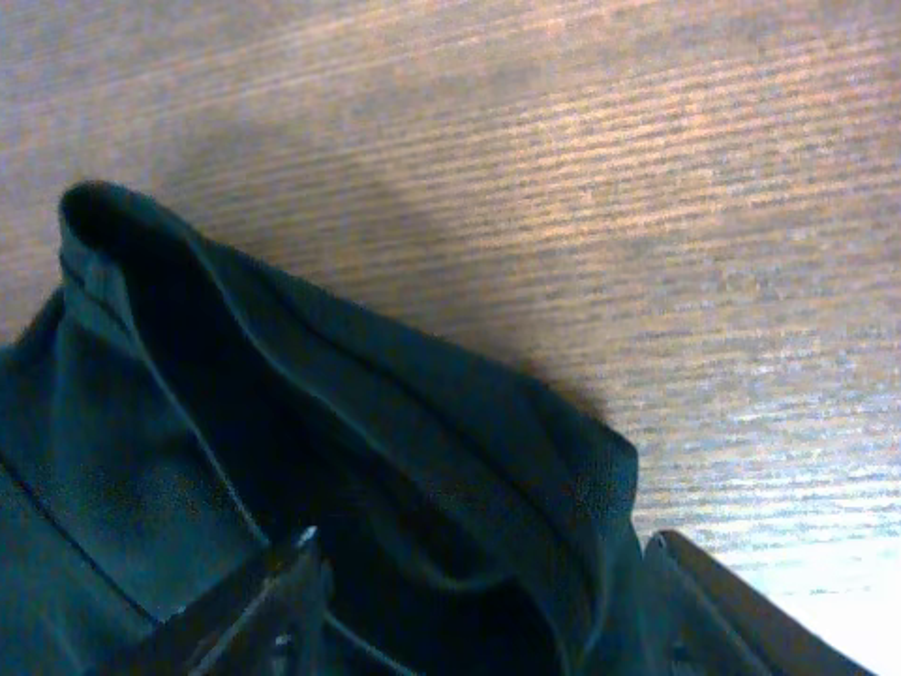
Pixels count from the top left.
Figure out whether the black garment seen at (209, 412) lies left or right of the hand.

Left.

